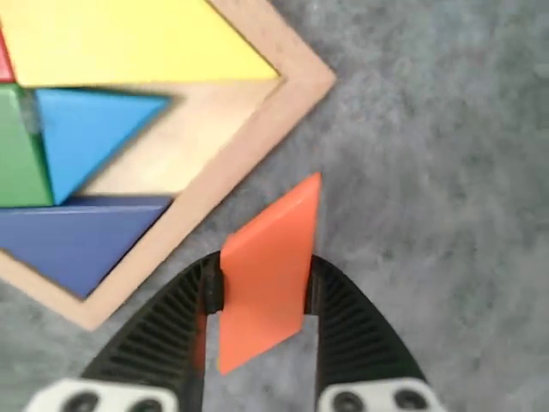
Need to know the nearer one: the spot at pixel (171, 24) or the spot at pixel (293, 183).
the spot at pixel (171, 24)
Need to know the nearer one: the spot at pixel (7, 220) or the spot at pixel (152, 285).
the spot at pixel (7, 220)
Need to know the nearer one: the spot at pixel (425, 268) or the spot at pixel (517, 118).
the spot at pixel (517, 118)
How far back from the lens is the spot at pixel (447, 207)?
12.7 centimeters
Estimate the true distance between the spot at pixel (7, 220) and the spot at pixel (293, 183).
9.0 centimeters
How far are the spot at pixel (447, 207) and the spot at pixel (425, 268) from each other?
2.4 centimeters
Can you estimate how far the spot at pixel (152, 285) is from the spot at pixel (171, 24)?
8.8 centimeters
